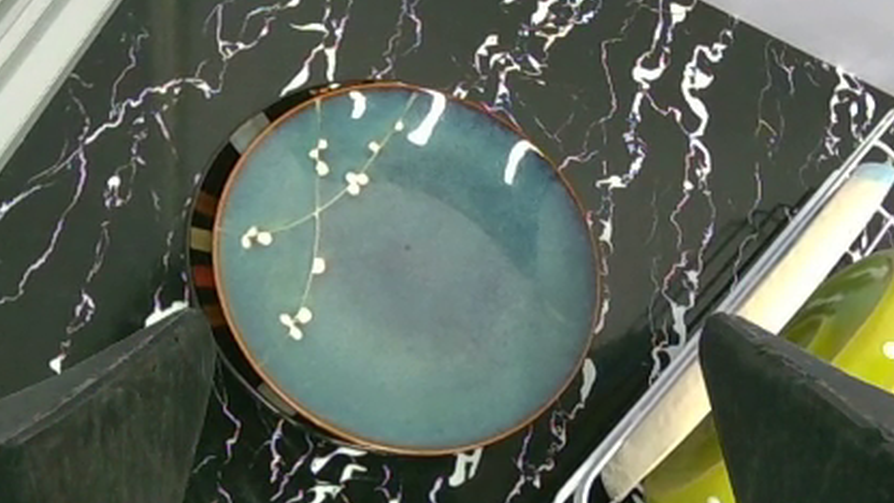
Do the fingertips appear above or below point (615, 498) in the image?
above
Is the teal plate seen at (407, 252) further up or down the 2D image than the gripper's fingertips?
up
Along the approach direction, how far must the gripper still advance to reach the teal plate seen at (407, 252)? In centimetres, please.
approx. 21.6cm
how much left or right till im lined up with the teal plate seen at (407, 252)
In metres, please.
left by 0.037m
